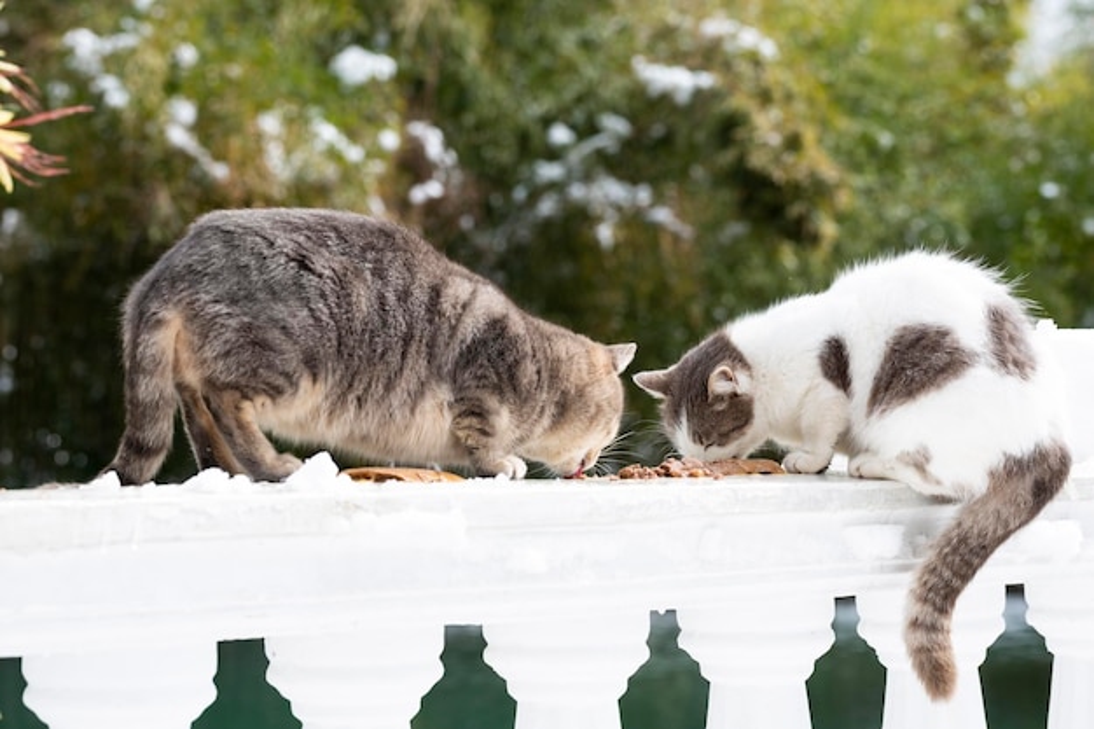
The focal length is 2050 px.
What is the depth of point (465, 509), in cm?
127.2
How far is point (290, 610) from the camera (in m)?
1.226
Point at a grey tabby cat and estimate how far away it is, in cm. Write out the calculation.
Location: (352, 357)
Endpoints: (126, 326), (619, 388)
Size in the image = sqrt((619 - 126)^2 + (388 - 326)^2) = 497 px
Actual size: about 43.0 cm
Distance from the camera = focal length * actual size / size in the image = 2050 * 43.0 / 497 = 177.4 cm
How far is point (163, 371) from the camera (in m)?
1.696
